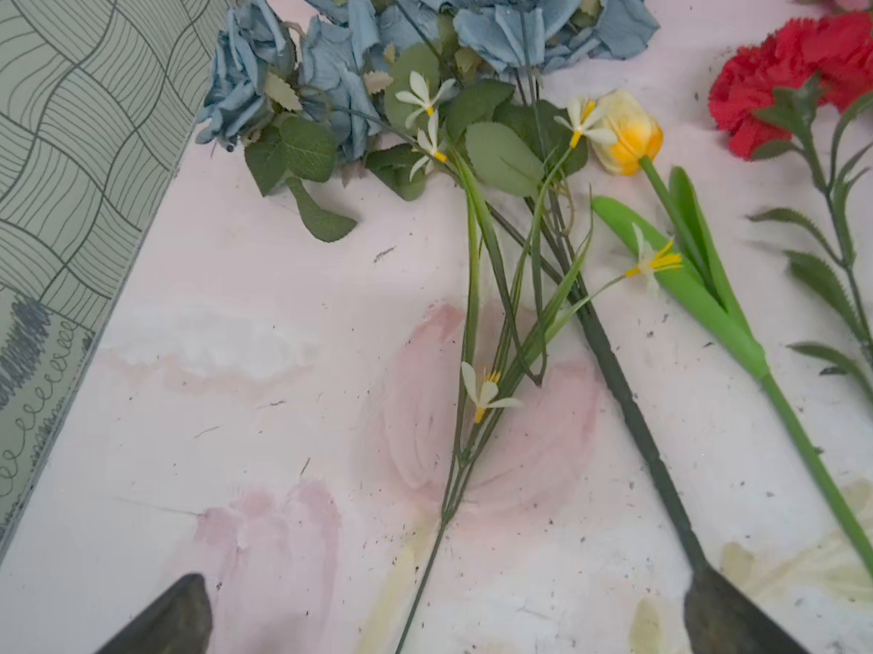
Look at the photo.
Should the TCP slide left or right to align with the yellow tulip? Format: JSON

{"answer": "right"}

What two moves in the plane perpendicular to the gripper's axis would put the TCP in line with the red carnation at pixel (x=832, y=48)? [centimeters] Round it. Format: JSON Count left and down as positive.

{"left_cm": -18, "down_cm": -9}

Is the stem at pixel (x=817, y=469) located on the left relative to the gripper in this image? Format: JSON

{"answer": false}

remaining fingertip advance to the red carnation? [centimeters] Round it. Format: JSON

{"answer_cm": 19}

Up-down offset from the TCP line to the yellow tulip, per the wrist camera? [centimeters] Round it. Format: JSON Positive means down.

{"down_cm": -6}

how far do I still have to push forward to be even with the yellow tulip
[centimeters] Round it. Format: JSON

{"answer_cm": 21}

